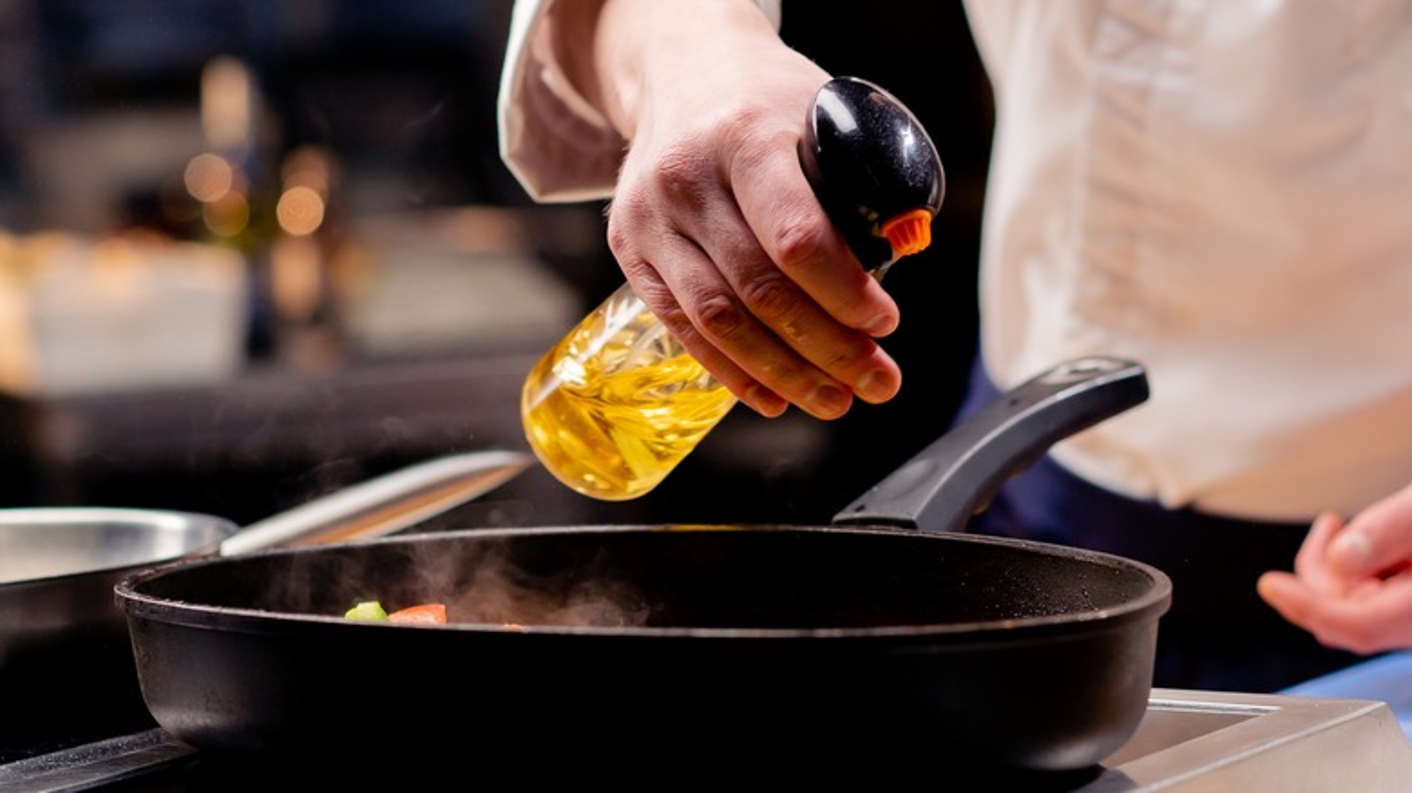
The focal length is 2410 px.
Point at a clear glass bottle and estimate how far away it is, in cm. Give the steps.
Pixel: (654, 379)
Edge pixels: (549, 469), (918, 125)
Size in pixels = sqrt((918 - 549)^2 + (469 - 125)^2) = 504 px
Actual size ≈ 16.3 cm
Distance from the camera = focal length * actual size / size in pixels = 2410 * 16.3 / 504 = 77.9 cm
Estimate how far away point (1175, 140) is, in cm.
96.7
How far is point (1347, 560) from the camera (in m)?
0.813
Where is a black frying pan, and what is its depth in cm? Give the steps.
Pixel: (688, 634)
Edge pixels: (138, 670), (1166, 598)
Size in pixels = sqrt((1166 - 138)^2 + (670 - 598)^2) = 1031 px
Actual size ≈ 25.4 cm
Distance from the camera = focal length * actual size / size in pixels = 2410 * 25.4 / 1031 = 59.4 cm
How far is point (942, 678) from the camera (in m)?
0.567
